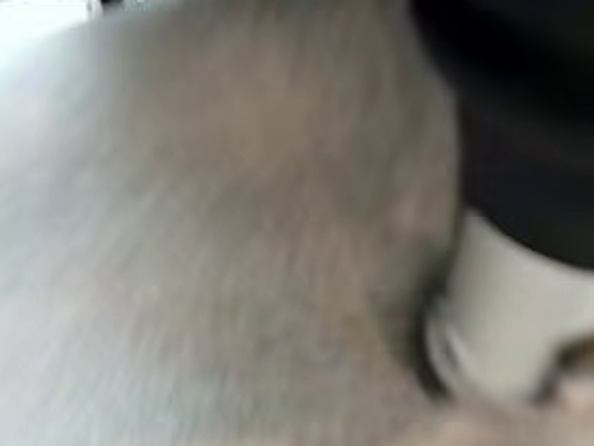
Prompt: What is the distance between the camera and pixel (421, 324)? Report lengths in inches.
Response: 3.9 inches.

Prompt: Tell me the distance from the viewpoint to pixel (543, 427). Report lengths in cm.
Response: 10.5 centimeters.

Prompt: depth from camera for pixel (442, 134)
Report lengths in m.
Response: 0.093 meters.

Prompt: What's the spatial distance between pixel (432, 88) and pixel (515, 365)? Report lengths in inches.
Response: 1.9 inches.

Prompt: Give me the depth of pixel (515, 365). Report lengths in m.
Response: 0.112 meters.

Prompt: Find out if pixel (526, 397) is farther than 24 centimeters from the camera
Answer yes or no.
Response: No.

